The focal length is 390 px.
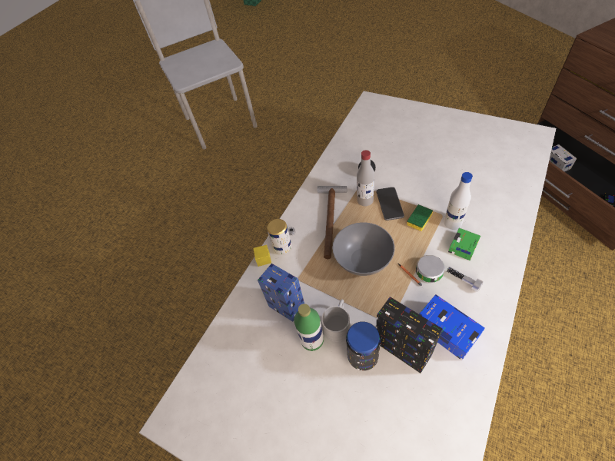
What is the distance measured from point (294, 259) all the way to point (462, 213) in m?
0.566

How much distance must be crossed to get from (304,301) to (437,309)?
388 millimetres

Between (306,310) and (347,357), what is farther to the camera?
(347,357)

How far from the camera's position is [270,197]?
7.654 feet

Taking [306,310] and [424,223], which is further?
[424,223]

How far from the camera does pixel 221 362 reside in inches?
45.40

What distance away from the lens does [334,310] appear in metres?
1.156

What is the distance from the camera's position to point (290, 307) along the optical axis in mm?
1137

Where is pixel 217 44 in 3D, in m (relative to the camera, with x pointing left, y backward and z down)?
(0.585, -2.556, -1.208)

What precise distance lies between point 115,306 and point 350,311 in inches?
54.15

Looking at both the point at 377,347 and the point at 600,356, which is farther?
the point at 600,356

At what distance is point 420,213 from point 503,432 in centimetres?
90.5

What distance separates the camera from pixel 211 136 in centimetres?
273.2

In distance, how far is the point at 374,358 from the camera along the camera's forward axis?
3.400ft

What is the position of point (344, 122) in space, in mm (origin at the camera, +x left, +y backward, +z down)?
(-160, -1731, -474)

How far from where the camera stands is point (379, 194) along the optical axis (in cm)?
145.4

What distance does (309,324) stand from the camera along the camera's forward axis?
1.019m
